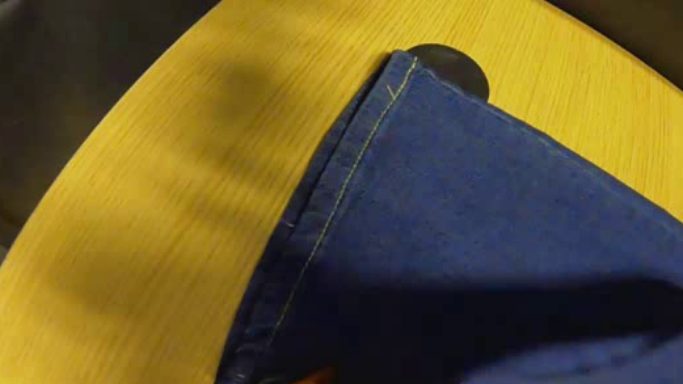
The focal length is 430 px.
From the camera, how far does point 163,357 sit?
0.150 meters

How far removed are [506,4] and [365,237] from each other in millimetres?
200

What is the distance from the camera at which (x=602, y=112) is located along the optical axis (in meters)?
0.217

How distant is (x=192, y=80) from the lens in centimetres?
19.2

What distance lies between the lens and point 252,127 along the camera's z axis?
7.35 inches

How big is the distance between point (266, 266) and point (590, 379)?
0.526 ft

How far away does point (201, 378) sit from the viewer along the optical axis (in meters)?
0.149

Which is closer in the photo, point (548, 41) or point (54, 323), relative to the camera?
point (54, 323)

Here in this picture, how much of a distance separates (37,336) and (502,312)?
21.0 centimetres

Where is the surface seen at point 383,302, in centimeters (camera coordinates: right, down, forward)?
(1.6, 4.9, 15.8)

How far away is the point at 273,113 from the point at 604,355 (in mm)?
206

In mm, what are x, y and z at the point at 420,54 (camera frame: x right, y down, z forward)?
(40, -82, 207)

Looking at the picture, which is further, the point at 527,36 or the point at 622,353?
the point at 527,36

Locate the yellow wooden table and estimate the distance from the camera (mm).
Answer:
(118, 231), 166 mm

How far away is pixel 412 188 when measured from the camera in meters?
0.175

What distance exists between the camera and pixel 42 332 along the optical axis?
14.6 cm

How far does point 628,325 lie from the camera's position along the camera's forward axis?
0.532 feet
